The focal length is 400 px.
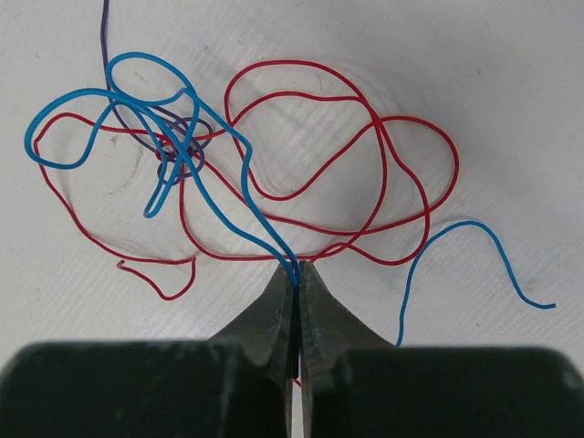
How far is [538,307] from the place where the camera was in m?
0.19

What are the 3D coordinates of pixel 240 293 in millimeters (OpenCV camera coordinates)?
(-29, 42, 223)

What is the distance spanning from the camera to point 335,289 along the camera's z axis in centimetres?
21.2

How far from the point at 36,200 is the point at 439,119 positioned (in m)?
0.23

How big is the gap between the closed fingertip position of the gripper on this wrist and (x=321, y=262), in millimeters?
62

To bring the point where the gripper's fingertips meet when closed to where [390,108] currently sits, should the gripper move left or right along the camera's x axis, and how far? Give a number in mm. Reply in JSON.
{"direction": "right", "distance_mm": 45}

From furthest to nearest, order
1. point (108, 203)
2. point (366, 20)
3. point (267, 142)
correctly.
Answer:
point (108, 203)
point (267, 142)
point (366, 20)

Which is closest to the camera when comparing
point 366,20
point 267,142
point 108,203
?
point 366,20

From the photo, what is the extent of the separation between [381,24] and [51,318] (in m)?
0.26

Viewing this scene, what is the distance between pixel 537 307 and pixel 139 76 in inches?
9.22

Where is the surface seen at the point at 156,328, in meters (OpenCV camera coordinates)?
(-0.082, 0.066, 0.239)

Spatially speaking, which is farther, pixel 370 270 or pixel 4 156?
pixel 4 156

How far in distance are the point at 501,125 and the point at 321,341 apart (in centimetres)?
15.2

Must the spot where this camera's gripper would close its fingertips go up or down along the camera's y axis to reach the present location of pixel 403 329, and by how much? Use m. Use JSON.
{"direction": "down", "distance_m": 0.040}

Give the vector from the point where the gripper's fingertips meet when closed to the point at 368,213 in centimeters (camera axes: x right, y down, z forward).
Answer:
(3.7, -2.2, 4.9)

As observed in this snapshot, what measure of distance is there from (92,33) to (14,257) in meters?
0.14

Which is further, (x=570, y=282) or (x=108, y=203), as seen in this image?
(x=108, y=203)

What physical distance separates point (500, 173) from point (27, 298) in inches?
11.19

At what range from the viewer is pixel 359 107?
0.19m

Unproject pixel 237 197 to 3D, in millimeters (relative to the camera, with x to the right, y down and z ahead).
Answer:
(-29, -11, 210)

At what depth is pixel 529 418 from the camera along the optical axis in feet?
0.10

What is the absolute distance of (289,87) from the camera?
0.628ft

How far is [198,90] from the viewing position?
200 millimetres

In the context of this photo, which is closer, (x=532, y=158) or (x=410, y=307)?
(x=532, y=158)

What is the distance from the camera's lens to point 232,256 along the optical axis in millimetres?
218

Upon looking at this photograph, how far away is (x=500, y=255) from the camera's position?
19.1cm

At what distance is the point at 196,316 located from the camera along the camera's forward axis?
0.760 feet
